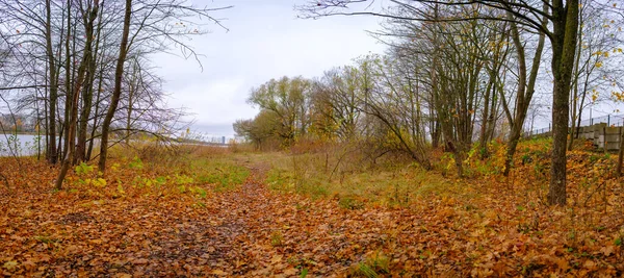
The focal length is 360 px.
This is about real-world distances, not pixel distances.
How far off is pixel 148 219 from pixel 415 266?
533cm

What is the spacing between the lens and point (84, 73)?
29.5 ft

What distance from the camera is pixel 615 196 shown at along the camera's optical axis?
7.19m

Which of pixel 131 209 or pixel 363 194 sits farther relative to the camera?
pixel 363 194

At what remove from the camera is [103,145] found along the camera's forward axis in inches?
445

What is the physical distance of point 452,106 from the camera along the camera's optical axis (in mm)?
15914

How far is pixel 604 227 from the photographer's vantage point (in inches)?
190

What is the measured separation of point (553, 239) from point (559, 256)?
0.44m

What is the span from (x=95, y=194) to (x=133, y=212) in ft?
6.36

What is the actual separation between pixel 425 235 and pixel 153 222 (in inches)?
200

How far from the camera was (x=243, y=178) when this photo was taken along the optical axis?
15.1m

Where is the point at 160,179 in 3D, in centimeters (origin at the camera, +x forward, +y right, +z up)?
(949, -402, -108)

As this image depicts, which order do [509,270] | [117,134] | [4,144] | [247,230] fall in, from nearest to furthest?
[509,270], [247,230], [117,134], [4,144]

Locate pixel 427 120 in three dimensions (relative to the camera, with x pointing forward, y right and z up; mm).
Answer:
(20000, 6498, 1049)

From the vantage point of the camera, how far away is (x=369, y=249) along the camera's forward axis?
16.9ft

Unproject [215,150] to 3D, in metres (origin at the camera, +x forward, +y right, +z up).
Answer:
(28.42, -7.66, -0.91)

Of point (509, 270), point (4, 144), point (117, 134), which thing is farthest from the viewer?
point (4, 144)

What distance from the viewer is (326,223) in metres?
7.05

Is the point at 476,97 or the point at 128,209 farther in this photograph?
the point at 476,97

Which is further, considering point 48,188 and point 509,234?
point 48,188

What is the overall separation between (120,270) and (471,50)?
14.3m

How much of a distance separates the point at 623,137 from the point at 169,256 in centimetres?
1064

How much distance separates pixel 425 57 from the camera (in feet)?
44.7
